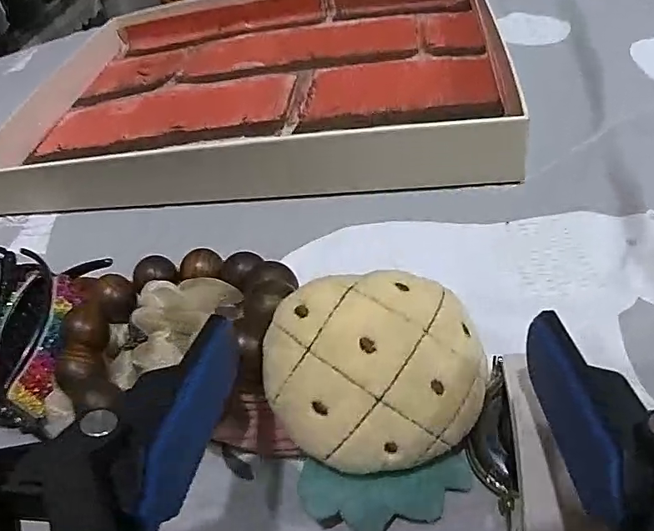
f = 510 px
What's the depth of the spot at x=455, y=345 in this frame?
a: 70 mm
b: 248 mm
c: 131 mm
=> c
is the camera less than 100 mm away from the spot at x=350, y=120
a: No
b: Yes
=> a
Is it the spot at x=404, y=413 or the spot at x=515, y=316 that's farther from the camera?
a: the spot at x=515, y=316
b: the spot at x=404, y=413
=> a
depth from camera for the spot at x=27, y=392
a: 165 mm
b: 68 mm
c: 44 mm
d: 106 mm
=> a
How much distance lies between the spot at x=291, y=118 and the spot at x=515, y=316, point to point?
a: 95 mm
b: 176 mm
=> b
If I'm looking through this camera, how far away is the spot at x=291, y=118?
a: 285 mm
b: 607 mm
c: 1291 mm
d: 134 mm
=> a
